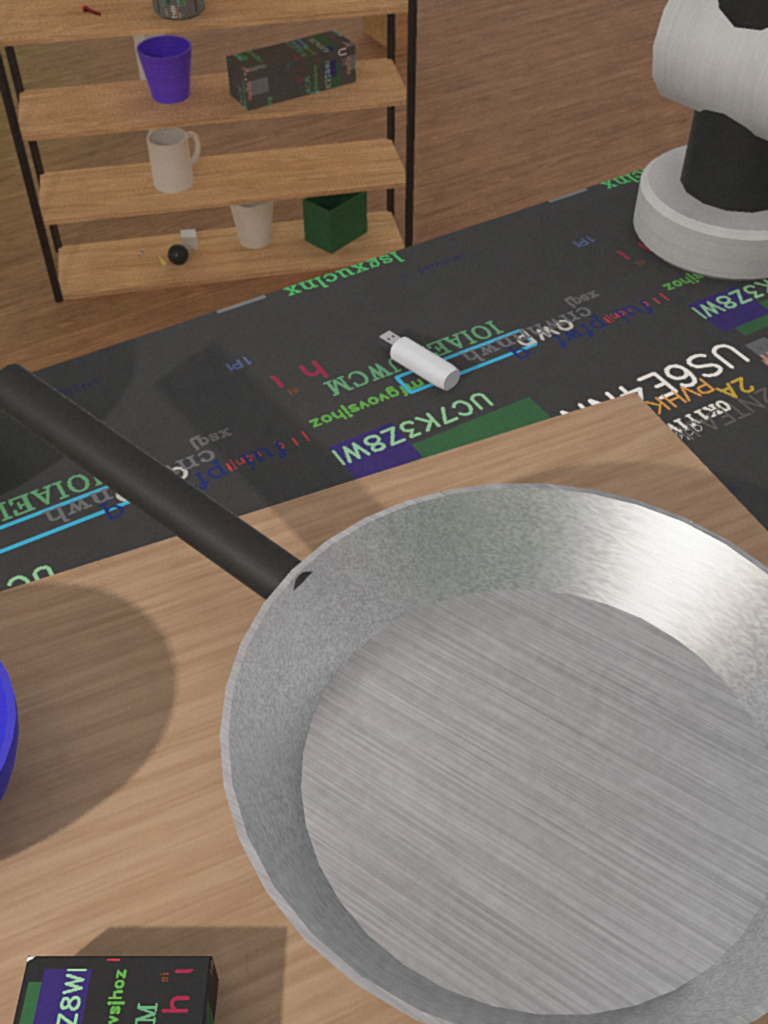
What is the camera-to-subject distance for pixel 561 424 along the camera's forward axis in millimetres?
581

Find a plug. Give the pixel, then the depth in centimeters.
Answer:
(420, 360), 60.2 centimeters

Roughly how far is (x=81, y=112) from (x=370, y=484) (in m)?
1.545

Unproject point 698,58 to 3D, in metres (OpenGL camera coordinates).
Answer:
(0.175, 0.253, -0.613)

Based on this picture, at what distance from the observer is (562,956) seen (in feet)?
1.254

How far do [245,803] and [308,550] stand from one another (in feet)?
0.526

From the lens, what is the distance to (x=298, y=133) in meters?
2.469

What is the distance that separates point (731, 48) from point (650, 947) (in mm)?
466

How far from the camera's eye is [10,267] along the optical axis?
2.100 m

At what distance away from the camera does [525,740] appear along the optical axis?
443 millimetres

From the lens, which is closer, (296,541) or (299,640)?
(299,640)

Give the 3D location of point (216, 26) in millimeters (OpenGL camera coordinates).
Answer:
(-264, 766, -1735)

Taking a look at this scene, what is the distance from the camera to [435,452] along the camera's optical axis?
0.568 m

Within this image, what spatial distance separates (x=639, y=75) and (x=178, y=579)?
2.525m

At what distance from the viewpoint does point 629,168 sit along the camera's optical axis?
235.8 centimetres

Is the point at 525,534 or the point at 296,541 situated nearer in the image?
the point at 525,534

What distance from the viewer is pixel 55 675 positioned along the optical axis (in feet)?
1.542

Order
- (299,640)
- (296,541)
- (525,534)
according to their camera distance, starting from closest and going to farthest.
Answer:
(299,640), (525,534), (296,541)
